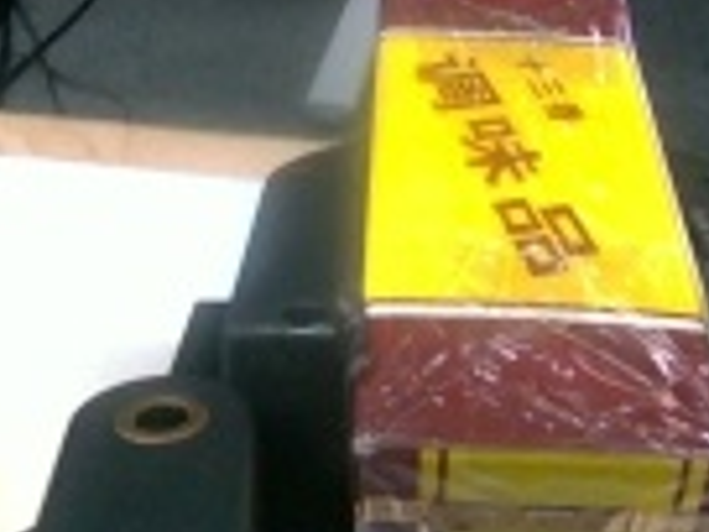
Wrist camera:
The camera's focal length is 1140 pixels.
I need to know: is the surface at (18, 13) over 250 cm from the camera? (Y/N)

N.

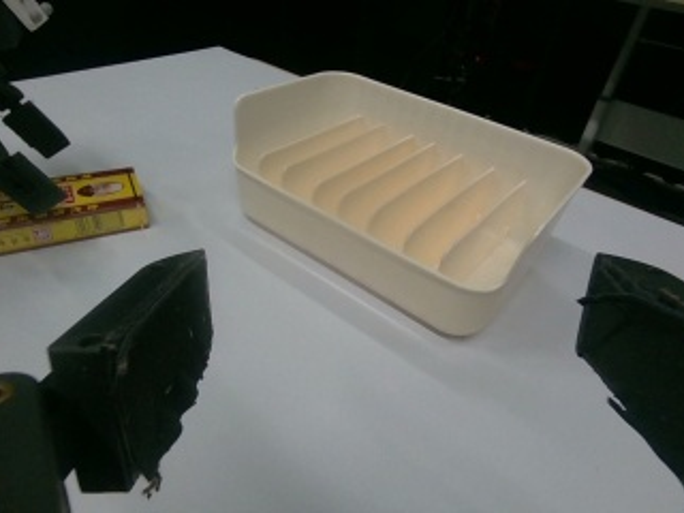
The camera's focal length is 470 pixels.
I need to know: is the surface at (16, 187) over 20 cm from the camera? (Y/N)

Y.

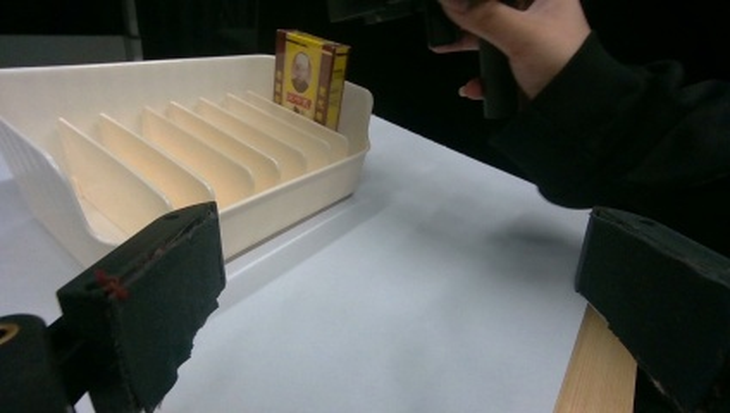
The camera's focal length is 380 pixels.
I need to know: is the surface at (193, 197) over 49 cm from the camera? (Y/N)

N.

